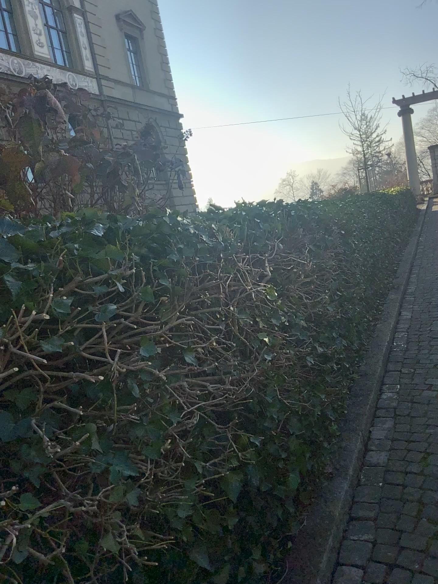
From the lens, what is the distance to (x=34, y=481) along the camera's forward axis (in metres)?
1.00

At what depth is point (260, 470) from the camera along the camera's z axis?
5.68ft

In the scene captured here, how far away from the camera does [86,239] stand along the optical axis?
1442 mm

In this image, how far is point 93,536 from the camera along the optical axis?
111 cm

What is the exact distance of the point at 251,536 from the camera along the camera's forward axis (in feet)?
5.48

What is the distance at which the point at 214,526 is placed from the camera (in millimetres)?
1447

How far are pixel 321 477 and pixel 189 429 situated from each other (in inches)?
45.3

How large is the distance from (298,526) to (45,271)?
1603 mm

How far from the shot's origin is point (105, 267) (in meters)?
1.43

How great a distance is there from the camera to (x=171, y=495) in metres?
1.30

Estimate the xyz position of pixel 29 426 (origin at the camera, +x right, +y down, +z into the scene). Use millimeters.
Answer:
(-410, 307, 1053)

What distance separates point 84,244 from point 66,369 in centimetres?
37

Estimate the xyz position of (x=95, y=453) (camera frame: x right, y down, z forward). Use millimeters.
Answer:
(-295, 407, 1171)

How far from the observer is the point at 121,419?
126cm

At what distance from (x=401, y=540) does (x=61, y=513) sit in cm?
165

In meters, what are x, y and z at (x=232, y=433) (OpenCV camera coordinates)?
(0.05, 0.52, 1.70)
